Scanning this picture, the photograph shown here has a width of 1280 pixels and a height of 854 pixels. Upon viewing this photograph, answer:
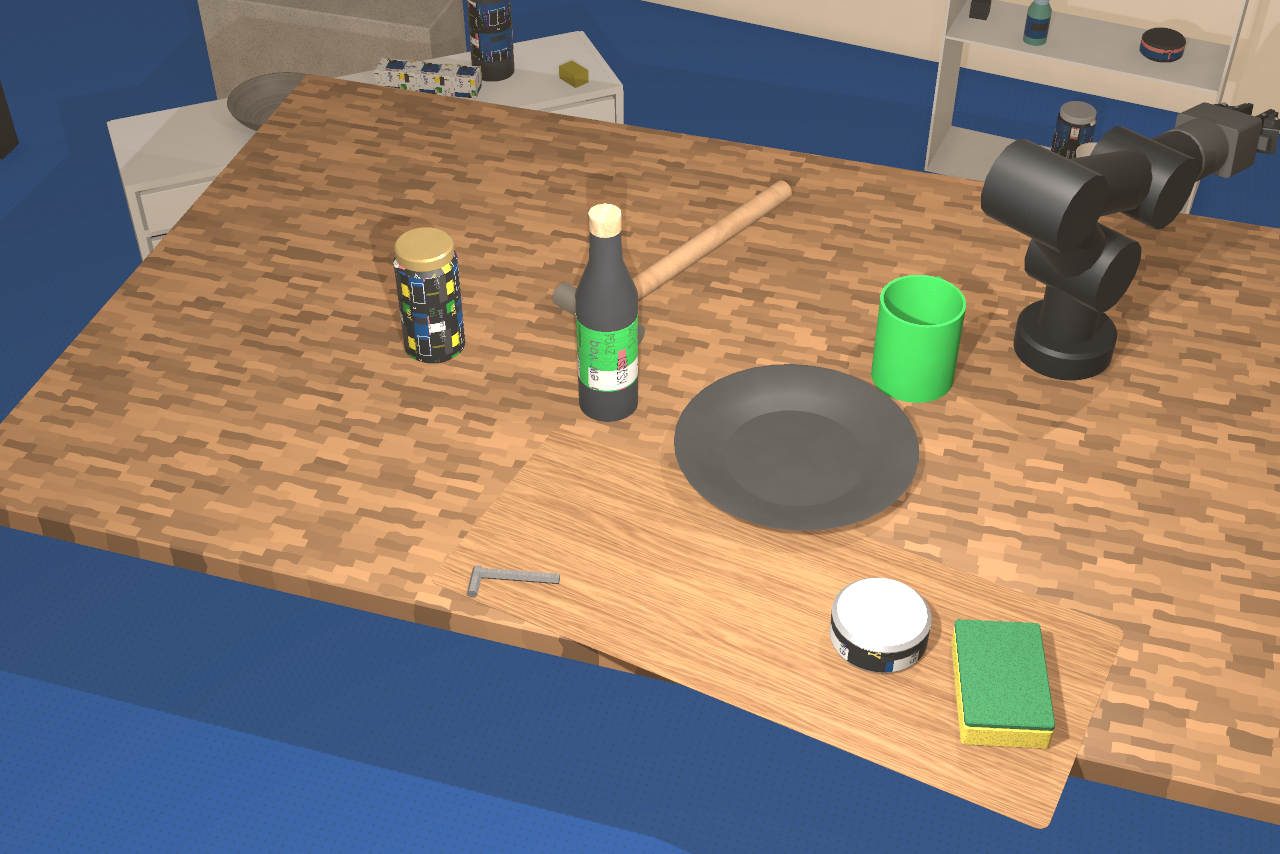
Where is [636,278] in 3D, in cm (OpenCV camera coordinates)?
(-0.4, -16.0, 176.4)

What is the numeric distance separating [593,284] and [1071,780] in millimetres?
1237

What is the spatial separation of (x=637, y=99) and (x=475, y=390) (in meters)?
2.20

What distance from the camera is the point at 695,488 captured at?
1.53 metres

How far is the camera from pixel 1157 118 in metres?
3.67

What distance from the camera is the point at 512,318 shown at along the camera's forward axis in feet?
5.75

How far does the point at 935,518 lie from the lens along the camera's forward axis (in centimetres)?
153.0

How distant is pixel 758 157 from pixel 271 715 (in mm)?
1125

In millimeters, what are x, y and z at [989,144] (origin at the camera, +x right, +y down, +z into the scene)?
(768, -620, 3586)

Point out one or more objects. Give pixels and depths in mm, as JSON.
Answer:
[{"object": "can", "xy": [880, 625], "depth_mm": 1386}, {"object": "jar", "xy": [429, 295], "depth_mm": 1631}]

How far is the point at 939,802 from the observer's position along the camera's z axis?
232.5cm

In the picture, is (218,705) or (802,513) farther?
(218,705)

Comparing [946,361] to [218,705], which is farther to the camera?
[218,705]

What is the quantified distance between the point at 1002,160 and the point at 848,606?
1.415ft

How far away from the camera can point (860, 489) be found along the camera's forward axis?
60.95 inches

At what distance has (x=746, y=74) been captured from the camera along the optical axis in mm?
3821

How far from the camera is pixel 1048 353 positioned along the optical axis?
165.9cm

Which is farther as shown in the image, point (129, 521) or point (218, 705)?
point (218, 705)
